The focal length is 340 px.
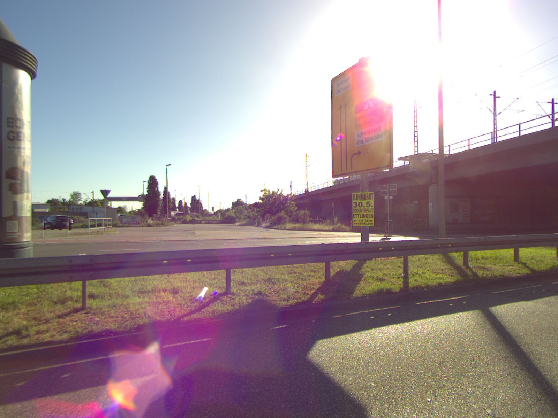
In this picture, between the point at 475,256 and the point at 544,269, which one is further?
the point at 475,256

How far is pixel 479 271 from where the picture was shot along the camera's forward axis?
278 inches

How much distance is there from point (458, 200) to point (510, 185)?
8135 millimetres

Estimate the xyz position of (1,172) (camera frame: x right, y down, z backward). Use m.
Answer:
(-5.40, -0.67, -6.60)

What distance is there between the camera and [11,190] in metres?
6.79

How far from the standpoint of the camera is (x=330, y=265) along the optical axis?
7528 millimetres

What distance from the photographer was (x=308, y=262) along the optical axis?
772 centimetres

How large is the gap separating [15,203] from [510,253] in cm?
1207

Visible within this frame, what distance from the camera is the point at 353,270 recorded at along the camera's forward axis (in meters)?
6.97

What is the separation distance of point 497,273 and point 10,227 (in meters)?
9.83

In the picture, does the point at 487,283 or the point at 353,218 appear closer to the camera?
the point at 487,283

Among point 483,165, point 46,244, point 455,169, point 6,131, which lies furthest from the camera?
point 455,169

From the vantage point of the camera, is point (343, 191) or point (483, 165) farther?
point (343, 191)

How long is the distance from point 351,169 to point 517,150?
23.4 meters

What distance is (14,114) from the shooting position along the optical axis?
22.5 ft

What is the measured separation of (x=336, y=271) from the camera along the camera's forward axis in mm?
6894

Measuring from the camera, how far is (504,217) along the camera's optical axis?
129 ft

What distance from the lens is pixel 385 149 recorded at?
8.68 meters

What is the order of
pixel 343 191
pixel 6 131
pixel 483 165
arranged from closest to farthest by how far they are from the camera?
1. pixel 6 131
2. pixel 483 165
3. pixel 343 191

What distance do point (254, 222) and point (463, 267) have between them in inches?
1638

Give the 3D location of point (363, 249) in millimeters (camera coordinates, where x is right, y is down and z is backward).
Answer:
(1557, 722, -6358)

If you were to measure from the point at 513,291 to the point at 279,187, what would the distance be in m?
57.8

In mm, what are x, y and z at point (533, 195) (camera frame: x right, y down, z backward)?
(29959, -1476, -40935)
